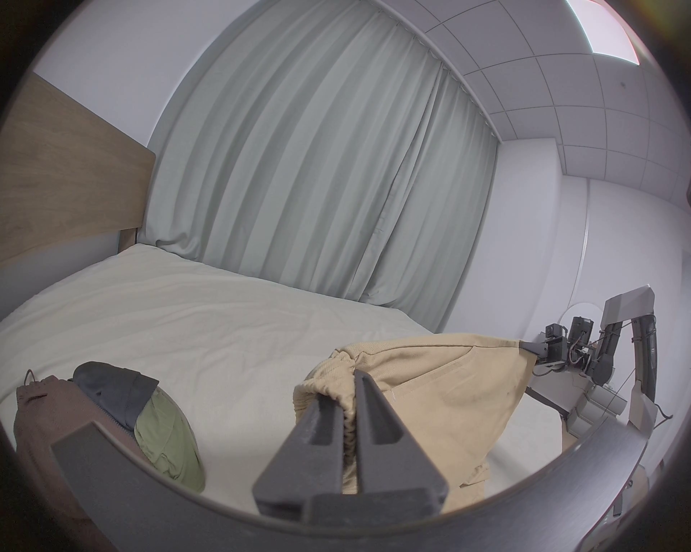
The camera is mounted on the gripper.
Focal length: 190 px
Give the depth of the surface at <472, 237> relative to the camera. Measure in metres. 1.797 metres
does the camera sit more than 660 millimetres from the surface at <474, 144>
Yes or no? yes
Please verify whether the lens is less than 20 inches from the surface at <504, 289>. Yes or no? no
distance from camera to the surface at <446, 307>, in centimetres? 191.9 centimetres
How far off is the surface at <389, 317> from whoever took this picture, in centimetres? 127.9 centimetres
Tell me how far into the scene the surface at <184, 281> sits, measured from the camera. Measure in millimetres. 587 millimetres
